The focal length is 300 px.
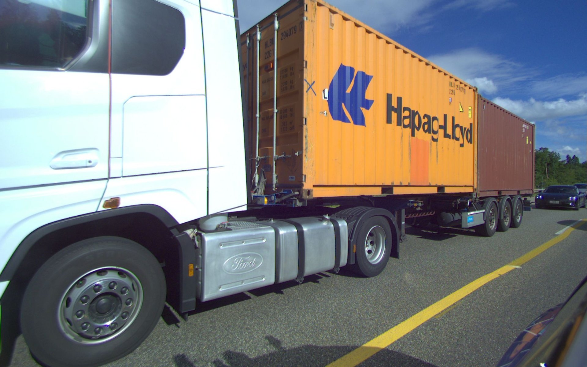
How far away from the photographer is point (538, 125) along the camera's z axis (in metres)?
11.7

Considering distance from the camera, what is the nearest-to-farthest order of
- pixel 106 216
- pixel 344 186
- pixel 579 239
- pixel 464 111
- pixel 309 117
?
pixel 106 216
pixel 309 117
pixel 344 186
pixel 464 111
pixel 579 239

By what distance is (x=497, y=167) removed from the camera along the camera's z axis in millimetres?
8777

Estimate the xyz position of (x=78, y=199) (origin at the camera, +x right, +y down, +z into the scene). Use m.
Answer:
(-1.59, 0.14, 2.28)

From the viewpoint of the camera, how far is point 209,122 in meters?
3.00

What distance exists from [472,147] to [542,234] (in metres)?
3.73

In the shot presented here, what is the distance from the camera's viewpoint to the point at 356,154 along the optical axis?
4.55 m

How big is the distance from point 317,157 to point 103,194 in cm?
246

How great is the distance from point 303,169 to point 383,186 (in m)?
1.83

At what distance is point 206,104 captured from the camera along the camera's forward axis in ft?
9.77

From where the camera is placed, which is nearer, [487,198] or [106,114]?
[106,114]

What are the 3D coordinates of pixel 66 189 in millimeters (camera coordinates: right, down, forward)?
(-1672, 66, 2276)

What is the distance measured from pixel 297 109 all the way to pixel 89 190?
2622 millimetres

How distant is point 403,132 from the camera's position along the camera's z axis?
212 inches

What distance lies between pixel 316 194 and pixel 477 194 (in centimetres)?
573

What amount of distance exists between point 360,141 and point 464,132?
399cm

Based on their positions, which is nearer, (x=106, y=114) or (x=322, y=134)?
(x=106, y=114)

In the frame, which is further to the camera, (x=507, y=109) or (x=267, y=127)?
(x=507, y=109)

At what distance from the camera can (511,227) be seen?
375 inches

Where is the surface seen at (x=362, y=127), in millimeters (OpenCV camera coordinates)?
(1114, -761, 4620)

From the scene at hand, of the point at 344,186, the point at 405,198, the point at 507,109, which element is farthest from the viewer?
the point at 507,109

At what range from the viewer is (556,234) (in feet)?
28.6

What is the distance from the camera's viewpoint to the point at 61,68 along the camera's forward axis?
7.19ft
